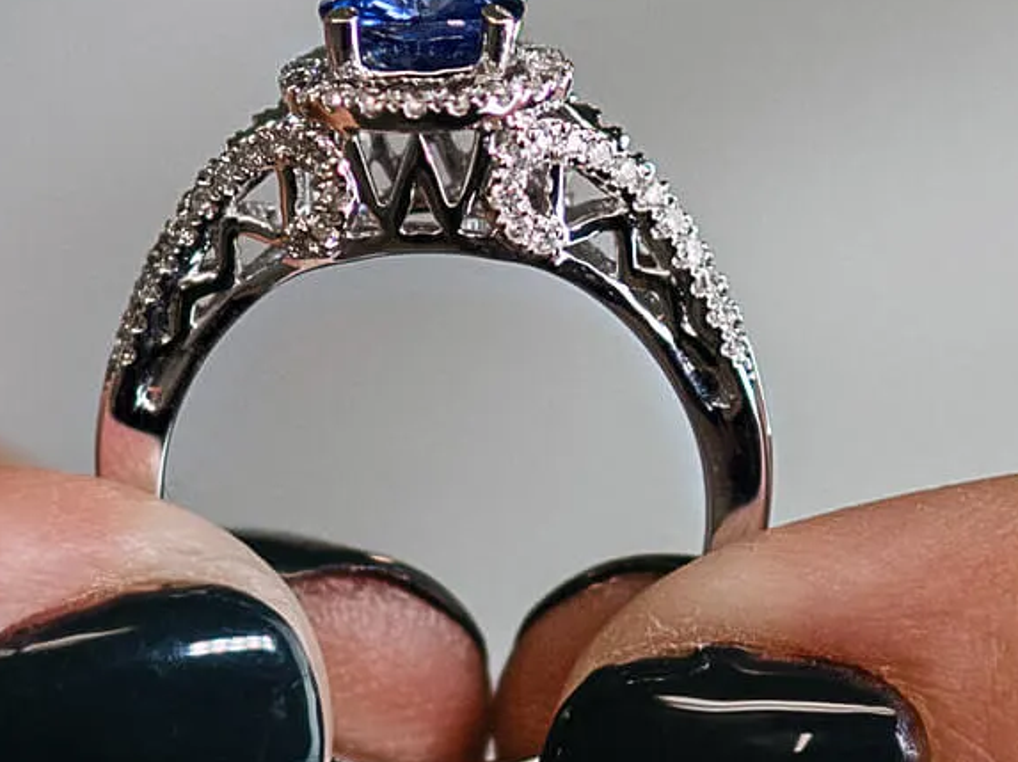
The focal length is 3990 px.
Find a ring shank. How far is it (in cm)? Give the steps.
Position in the image: (588, 267)
Edges: (107, 389), (761, 412)
Size in the image = √((761 − 107)² + (412 − 389)²) = 654 px
Physical size ≈ 2.1 cm
Distance = focal length × physical size ÷ size in the image = 3990 × 2.1 ÷ 654 = 12.8 cm
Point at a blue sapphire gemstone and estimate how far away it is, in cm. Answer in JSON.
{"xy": [420, 22], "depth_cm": 12.1}
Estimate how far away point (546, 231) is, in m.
0.124
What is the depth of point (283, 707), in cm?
11.0
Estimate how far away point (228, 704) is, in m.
0.109
